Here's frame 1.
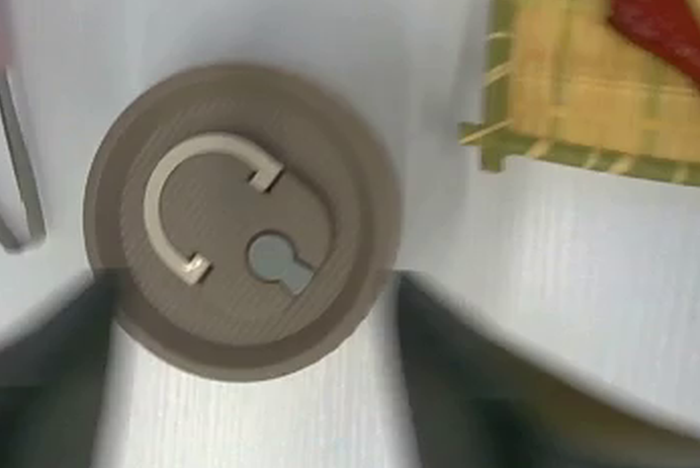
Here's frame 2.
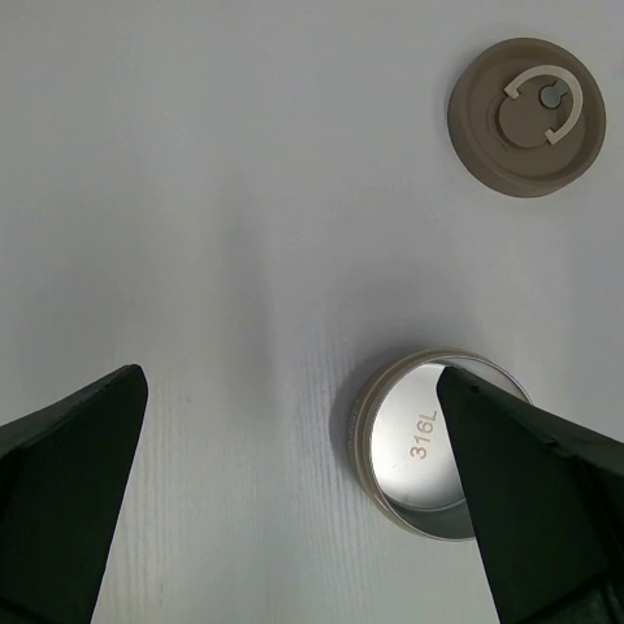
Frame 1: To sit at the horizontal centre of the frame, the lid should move right.
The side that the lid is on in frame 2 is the right.
